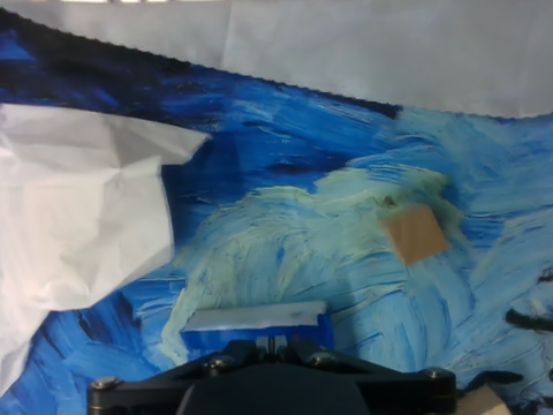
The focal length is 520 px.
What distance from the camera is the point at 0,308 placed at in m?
0.35

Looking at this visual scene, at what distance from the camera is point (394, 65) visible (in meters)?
0.34

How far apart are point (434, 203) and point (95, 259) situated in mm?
215

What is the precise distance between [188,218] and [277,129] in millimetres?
84

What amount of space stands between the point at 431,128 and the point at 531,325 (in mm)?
148

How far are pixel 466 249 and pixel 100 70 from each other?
26.8cm

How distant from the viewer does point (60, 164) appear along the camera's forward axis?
289mm

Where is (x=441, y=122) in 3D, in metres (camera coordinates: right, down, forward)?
(0.109, -0.056, 0.342)

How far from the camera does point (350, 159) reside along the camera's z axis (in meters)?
0.34

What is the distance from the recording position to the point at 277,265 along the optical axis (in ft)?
1.15

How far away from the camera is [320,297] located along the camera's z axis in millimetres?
351

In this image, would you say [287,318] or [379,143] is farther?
[379,143]

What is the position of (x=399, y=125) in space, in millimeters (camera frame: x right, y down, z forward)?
(81, -54, 342)

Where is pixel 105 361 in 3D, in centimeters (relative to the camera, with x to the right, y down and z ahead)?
(-11.6, 10.4, 35.6)

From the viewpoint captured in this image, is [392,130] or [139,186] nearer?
[139,186]

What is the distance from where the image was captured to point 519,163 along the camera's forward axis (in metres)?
0.34

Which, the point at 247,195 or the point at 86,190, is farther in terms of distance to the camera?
the point at 247,195

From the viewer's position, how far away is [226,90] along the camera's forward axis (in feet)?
1.12

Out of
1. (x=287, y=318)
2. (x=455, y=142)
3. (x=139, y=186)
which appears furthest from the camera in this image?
(x=455, y=142)

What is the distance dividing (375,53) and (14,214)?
0.24 m

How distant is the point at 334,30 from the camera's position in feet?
1.08

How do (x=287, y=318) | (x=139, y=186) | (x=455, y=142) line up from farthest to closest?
(x=455, y=142) → (x=287, y=318) → (x=139, y=186)

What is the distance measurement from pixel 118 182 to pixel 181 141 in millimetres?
57
